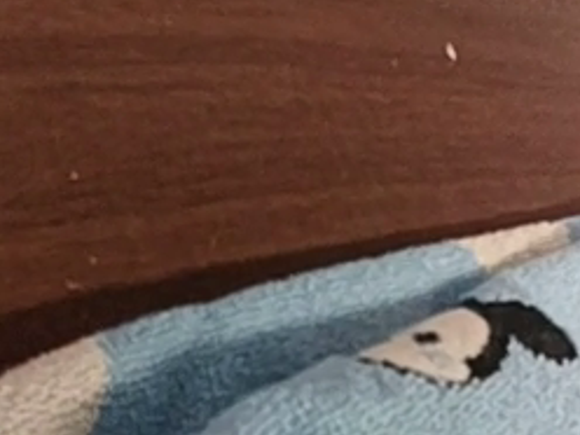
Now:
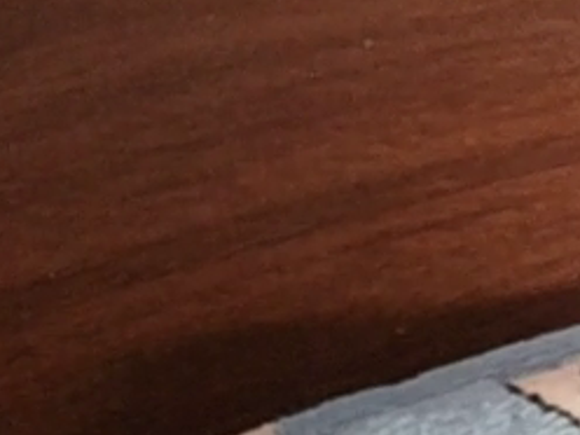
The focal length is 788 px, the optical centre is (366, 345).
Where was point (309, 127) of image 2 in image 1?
out of view
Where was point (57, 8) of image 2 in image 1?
out of view
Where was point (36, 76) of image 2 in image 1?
out of view
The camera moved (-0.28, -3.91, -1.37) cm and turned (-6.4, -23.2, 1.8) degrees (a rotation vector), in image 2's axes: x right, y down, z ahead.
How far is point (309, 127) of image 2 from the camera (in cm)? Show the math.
Same point in image 1: out of view, so can't triangulate
Estimated depth ≈ 14.7 cm
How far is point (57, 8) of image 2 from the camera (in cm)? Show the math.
Same point in image 1: out of view, so can't triangulate
Estimated depth ≈ 13.7 cm
